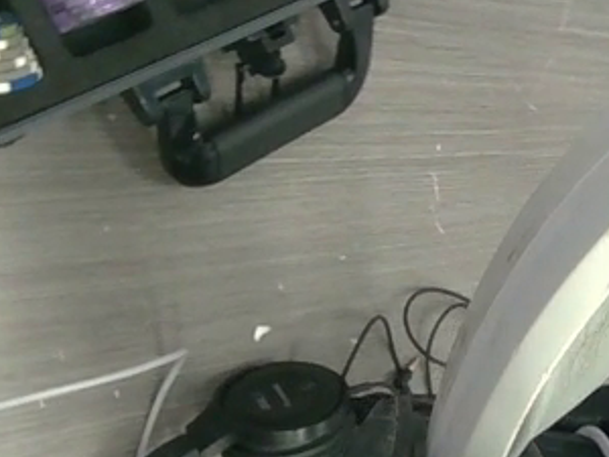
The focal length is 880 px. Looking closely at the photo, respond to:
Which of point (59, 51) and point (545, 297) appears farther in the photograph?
point (59, 51)

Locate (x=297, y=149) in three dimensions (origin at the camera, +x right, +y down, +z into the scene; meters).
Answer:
(-0.002, -0.043, 0.498)

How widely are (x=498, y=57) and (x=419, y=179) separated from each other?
0.372 feet

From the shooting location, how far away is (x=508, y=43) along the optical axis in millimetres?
599

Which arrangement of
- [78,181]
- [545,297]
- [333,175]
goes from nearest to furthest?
1. [545,297]
2. [78,181]
3. [333,175]

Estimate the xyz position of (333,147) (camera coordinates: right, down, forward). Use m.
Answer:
(0.019, -0.046, 0.512)

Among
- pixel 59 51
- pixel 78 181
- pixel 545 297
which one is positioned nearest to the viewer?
pixel 545 297

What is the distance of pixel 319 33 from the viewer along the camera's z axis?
1.671ft

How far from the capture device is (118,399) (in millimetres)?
434

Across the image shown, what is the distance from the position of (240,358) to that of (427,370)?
0.432 ft

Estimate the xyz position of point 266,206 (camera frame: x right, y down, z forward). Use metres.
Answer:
(-0.018, -0.011, 0.486)

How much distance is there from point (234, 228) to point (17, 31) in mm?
152

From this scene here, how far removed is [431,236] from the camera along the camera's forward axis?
21.69 inches

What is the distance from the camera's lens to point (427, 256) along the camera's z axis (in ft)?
1.794

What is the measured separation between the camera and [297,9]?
441 millimetres

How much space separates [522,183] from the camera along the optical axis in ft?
1.969

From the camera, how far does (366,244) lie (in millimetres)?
522

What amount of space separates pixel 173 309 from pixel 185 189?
0.198 feet

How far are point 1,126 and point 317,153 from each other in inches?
7.41

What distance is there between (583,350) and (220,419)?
0.326 m

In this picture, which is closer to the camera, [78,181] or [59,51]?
[59,51]

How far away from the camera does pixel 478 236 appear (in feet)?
1.876

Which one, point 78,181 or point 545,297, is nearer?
point 545,297
